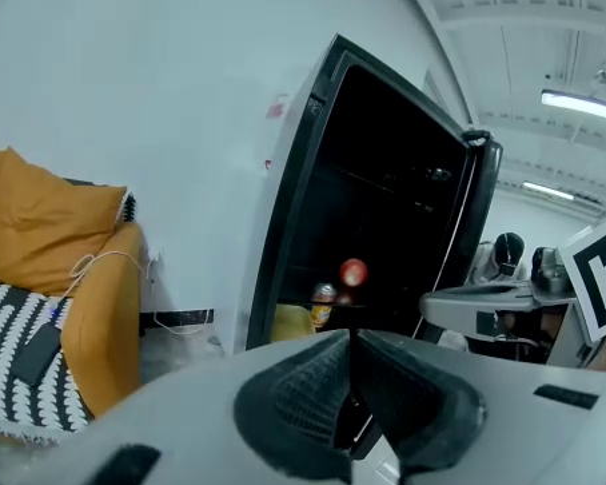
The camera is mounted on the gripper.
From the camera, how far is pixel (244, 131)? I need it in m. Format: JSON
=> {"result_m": 0.814}
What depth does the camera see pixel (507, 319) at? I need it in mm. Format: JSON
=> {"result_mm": 85}
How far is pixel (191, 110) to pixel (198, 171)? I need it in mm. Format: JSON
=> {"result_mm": 244}
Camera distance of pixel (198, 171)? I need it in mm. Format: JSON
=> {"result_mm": 789}
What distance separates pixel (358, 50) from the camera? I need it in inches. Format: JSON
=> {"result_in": 8.3}
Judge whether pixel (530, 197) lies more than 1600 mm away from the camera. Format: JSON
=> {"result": true}
